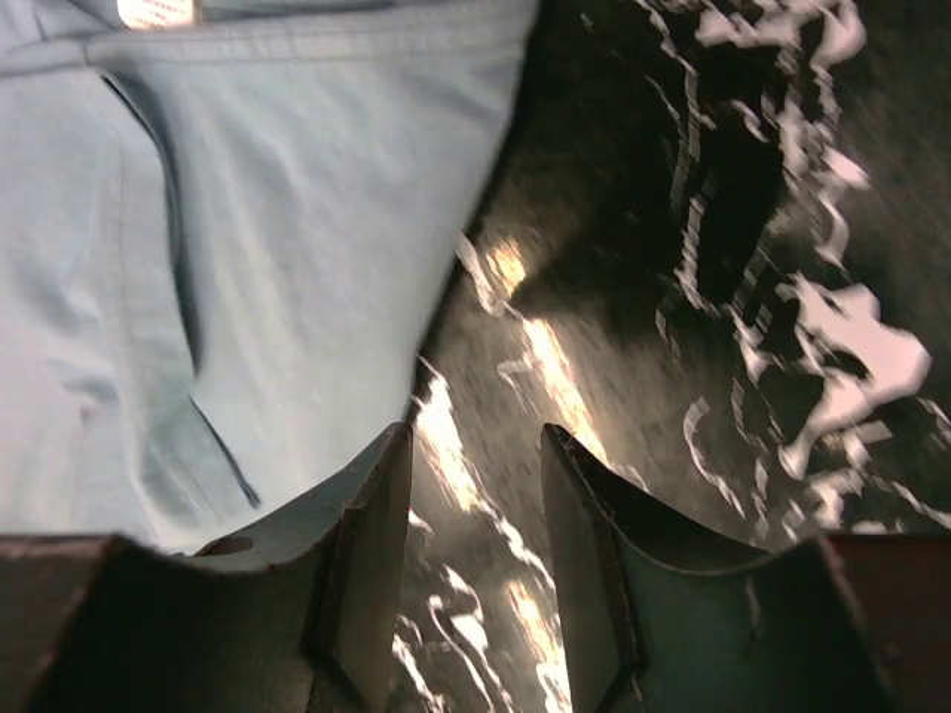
**What is the distance that the fingertips are from the shirt at (225, 268), in mm? Number only.**
122

